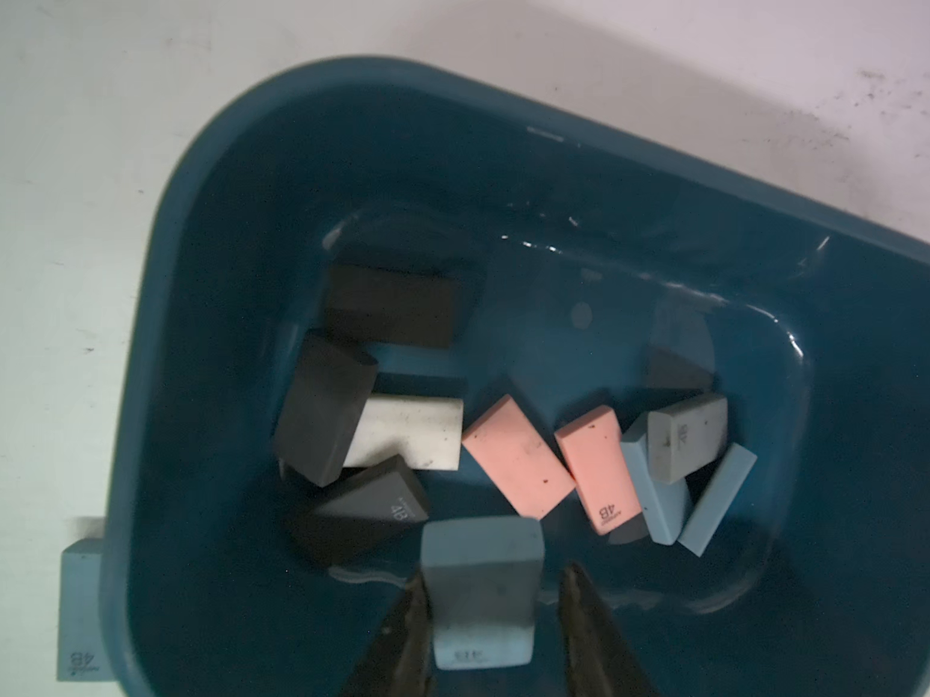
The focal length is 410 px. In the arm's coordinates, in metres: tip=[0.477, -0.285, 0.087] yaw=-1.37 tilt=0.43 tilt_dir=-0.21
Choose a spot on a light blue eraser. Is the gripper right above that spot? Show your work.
Light blue eraser: at (482, 592)
Spot straight below the gripper: (500, 585)
Gap right in the image ~ -0.005 m
Gap up in the image ~ 0.006 m
Image right, in the arm's axes = (cos(yaw), sin(yaw)) = (cos(-1.37), sin(-1.37)) = (0.199, -0.980)
Image up, in the arm's axes = (-sin(yaw), cos(yaw)) = (0.980, 0.199)
Move = gap right * image right + gap up * image up = -0.005 * (0.199, -0.980) + 0.006 * (0.980, 0.199) = (0.005, 0.006) m
Goal = tip + move = (0.477, -0.285) + (0.005, 0.006) = (0.482, -0.279) m
Length of the move = sqrt(0.005**2 + 0.006**2) = 0.008 m
Lined up (within 0.02 m)? 0.008 < 0.02, so yes
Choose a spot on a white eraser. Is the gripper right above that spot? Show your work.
White eraser: at (409, 441)
Spot straight below the gripper: (500, 585)
Gap right in the image ~ -0.022 m
Gap up in the image ~ 0.018 m
Image right, in the arm's axes = (cos(yaw), sin(yaw)) = (cos(-1.37), sin(-1.37)) = (0.199, -0.980)
Image up, in the arm's axes = (-sin(yaw), cos(yaw)) = (0.980, 0.199)
Move = gap right * image right + gap up * image up = -0.022 * (0.199, -0.980) + 0.018 * (0.980, 0.199) = (0.013, 0.025) m
Goal = tip + move = (0.477, -0.285) + (0.013, 0.025) = (0.490, -0.260) m
Length of the move = sqrt(0.013**2 + 0.025**2) = 0.028 m
Lined up (within 0.02 m)? 0.028 >= 0.02, so no
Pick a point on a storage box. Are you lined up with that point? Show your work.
Storage box: at (867, 436)
Spot straight below the gripper: (500, 585)
Gap right in the image ~ 0.156 m
Gap up in the image ~ 0.014 m
Image right, in the arm's axes = (cos(yaw), sin(yaw)) = (cos(-1.37), sin(-1.37)) = (0.199, -0.980)
Image up, in the arm's axes = (-sin(yaw), cos(yaw)) = (0.980, 0.199)
Move = gap right * image right + gap up * image up = 0.156 * (0.199, -0.980) + 0.014 * (0.980, 0.199) = (0.045, -0.150) m
Goal = tip + move = (0.477, -0.285) + (0.045, -0.150) = (0.522, -0.435) m
Length of the move = sqrt(0.045**2 + (-0.150)**2) = 0.157 m
Lined up (within 0.02 m)? 0.157 >= 0.02, so no
